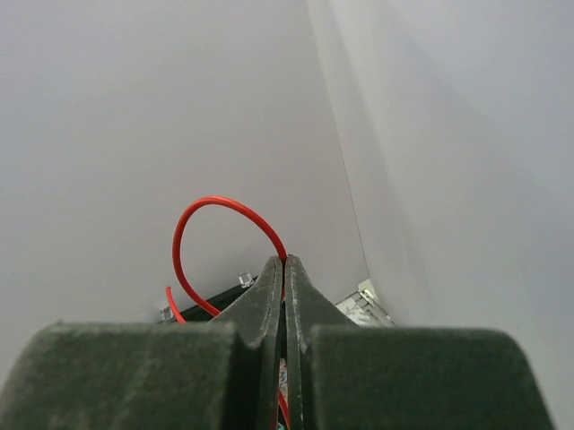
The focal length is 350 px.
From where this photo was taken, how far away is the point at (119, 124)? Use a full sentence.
The point at (119, 124) lies at roughly 58.7 centimeters from the camera.
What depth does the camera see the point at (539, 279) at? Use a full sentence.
Measured from the camera, the point at (539, 279) is 39.5 centimeters away.
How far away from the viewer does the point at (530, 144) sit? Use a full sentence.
By my estimate, the point at (530, 144) is 32.7 centimeters from the camera.
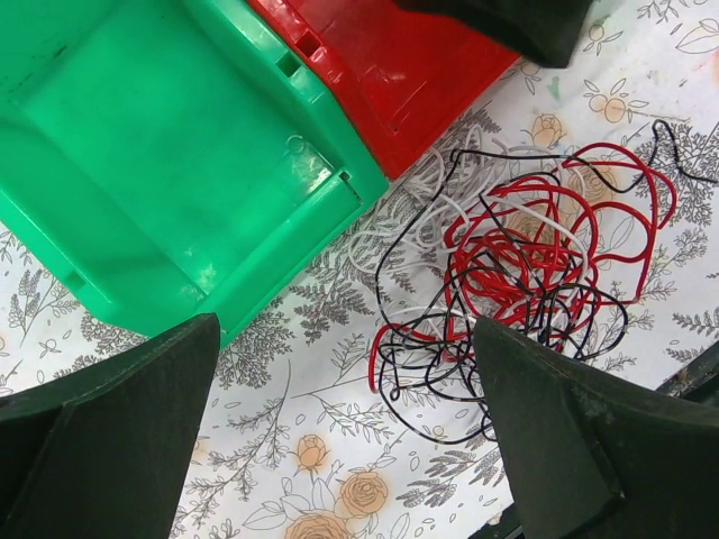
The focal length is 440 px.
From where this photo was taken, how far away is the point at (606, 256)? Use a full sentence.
The point at (606, 256) lies at roughly 24.0 centimeters from the camera.
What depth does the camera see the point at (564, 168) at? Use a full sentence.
Measured from the camera, the point at (564, 168) is 22.3 centimeters away.
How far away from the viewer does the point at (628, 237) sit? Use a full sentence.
By my estimate, the point at (628, 237) is 24.2 centimeters from the camera.
